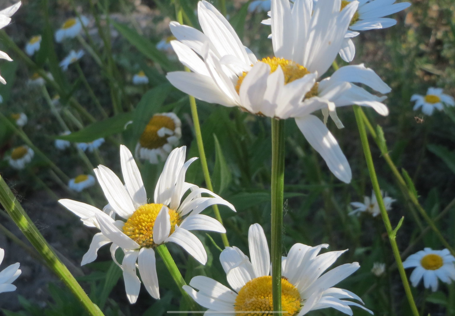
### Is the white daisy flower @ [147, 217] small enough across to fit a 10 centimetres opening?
yep

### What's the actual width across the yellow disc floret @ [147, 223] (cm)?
1.7 centimetres wide.

